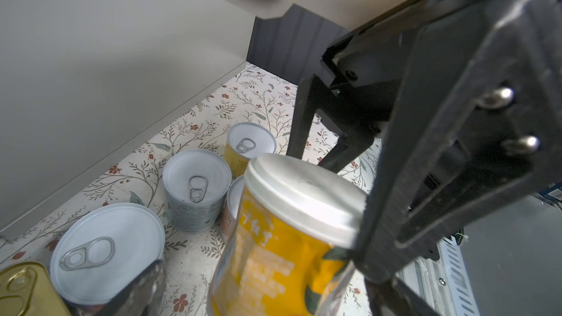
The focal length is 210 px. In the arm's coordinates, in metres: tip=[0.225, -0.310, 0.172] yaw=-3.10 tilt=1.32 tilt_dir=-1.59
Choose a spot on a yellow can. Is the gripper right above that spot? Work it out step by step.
Yellow can: at (283, 268)
Where the gripper would land: (262, 272)
Offset right in the picture: about 0.003 m
Offset up in the picture: about -0.006 m
Picture right, in the arm's axes = (cos(yaw), sin(yaw)) = (cos(-3.10), sin(-3.10)) = (-0.999, -0.042)
Picture up, in the arm's axes = (-sin(yaw), cos(yaw)) = (0.042, -0.999)
Move = offset right * picture right + offset up * picture up = 0.003 * (-0.999, -0.042) + (-0.006) * (0.042, -0.999) = (-0.003, 0.006) m
Goal = tip + move = (0.225, -0.310) + (-0.003, 0.006) = (0.222, -0.304) m
Distance to move = sqrt((-0.003)^2 + 0.006^2) = 0.007 m
Lined up (within 0.02 m)? 0.007 < 0.02, so yes
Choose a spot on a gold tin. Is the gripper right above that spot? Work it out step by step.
Gold tin: at (22, 299)
Where the gripper would land: (262, 272)
Offset right in the picture: about -0.143 m
Offset up in the picture: about 0.009 m (as if seen from straight overhead; perspective puts the point's pixel below the landing spot)
Picture right, in the arm's axes = (cos(yaw), sin(yaw)) = (cos(-3.10), sin(-3.10)) = (-0.999, -0.042)
Picture up, in the arm's axes = (-sin(yaw), cos(yaw)) = (0.042, -0.999)
Move = offset right * picture right + offset up * picture up = -0.143 * (-0.999, -0.042) + 0.009 * (0.042, -0.999) = (0.143, -0.003) m
Goal = tip + move = (0.225, -0.310) + (0.143, -0.003) = (0.368, -0.313) m
Distance to move = sqrt(0.143^2 + (-0.003)^2) = 0.143 m
Lined up (within 0.02 m)? 0.143 >= 0.02, so no
